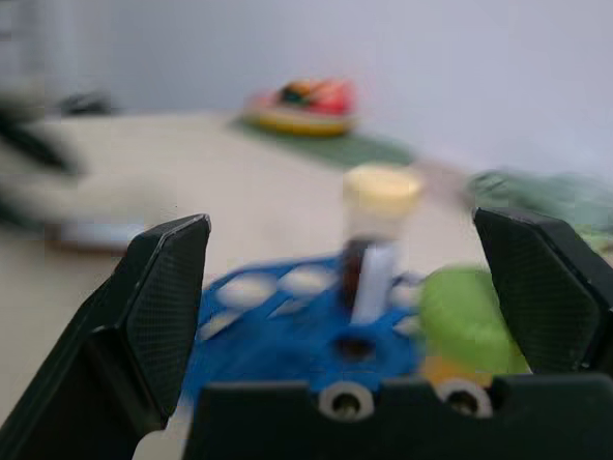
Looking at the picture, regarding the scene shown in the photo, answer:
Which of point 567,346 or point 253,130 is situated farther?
point 253,130

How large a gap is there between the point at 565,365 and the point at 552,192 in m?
0.472

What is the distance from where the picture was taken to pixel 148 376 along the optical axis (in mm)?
65

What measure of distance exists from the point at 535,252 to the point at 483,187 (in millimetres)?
465

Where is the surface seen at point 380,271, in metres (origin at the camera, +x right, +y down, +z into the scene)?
(0.036, 0.020, 0.198)

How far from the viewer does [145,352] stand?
2.53 inches

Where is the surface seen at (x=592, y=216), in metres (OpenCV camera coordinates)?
(0.314, -0.015, 0.445)

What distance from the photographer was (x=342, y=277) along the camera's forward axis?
0.199m

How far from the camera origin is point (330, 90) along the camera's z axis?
2.424ft

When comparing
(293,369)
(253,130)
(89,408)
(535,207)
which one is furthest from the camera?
(253,130)

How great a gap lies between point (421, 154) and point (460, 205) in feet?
0.657

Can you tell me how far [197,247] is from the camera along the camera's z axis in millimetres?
94

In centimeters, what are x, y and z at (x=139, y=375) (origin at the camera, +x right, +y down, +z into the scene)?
(-2.6, 2.3, 6.3)

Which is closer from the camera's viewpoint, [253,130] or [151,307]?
[151,307]

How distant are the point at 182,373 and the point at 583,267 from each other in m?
0.073

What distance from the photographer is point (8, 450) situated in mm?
49

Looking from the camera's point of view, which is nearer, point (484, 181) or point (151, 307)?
point (151, 307)

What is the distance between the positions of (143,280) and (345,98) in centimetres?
73.0

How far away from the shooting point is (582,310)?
0.209ft

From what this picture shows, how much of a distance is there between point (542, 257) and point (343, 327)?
134 millimetres

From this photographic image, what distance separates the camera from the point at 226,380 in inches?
6.76

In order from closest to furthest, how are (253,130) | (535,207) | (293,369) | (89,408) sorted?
(89,408), (293,369), (535,207), (253,130)

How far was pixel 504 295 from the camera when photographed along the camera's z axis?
3.50 inches
